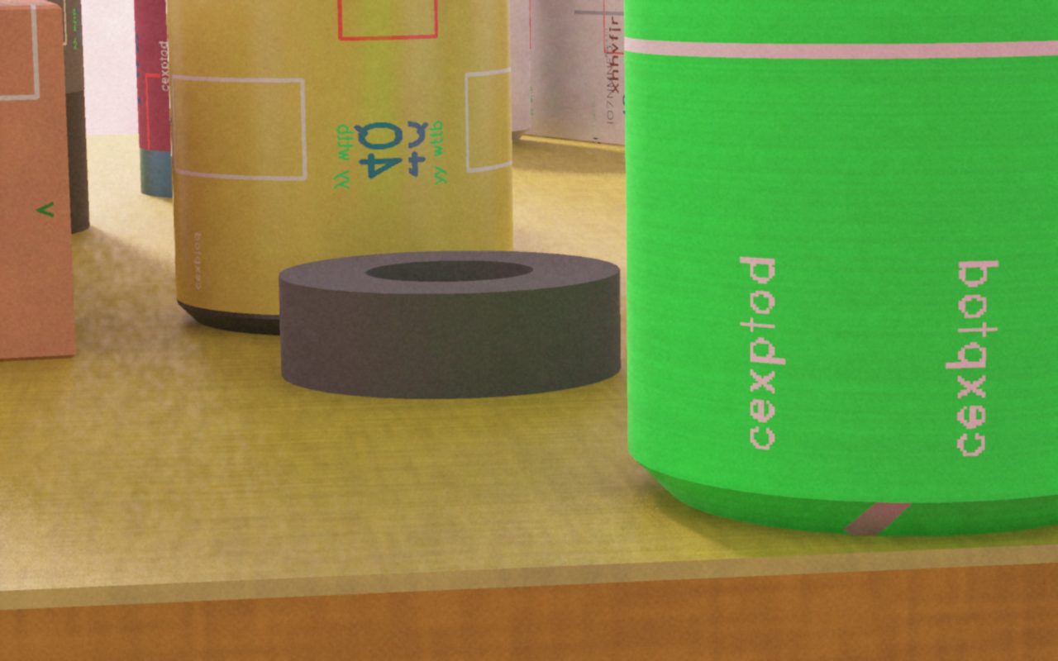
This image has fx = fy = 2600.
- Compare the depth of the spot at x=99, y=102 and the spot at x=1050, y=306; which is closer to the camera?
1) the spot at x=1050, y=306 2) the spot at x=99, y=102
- 1
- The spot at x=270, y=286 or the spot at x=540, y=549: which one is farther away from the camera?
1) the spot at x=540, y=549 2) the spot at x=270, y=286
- 2
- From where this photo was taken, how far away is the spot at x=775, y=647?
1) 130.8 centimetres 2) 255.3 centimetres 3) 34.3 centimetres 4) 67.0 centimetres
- 3
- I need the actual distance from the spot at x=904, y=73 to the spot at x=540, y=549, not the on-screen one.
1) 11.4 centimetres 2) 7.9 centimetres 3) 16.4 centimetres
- 2
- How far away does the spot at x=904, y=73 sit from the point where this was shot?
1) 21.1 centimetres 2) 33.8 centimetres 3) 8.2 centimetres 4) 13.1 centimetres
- 2
